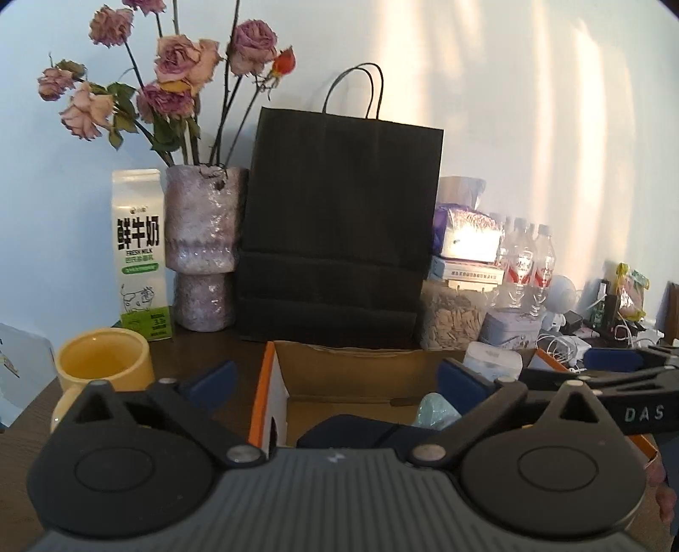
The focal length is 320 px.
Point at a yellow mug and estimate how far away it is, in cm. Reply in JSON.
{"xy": [102, 361], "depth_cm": 24.8}
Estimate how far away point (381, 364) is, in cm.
32.2
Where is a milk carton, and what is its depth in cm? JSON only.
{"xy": [138, 255], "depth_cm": 35.2}
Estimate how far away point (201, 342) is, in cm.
41.9
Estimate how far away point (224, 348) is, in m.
0.414
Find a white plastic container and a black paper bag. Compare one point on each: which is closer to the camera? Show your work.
White plastic container: pixel (492, 361), depth ≈ 28.8 cm
Black paper bag: pixel (340, 229), depth ≈ 42.2 cm
Comparison: 28.8 < 42.2
Closer to the camera: white plastic container
